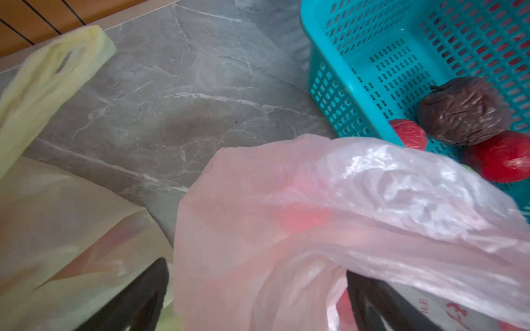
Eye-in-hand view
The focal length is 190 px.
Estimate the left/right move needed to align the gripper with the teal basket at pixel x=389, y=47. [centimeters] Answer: Probably 20.0 centimeters to the right.
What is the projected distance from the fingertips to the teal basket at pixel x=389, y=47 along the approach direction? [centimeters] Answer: 26.7 centimeters in the pointing direction.
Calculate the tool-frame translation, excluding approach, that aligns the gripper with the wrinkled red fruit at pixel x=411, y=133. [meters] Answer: Go 0.171 meters to the right and 0.021 meters up.
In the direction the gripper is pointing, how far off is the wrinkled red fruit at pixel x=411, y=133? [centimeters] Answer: Roughly 13.8 centimeters ahead of the tips.
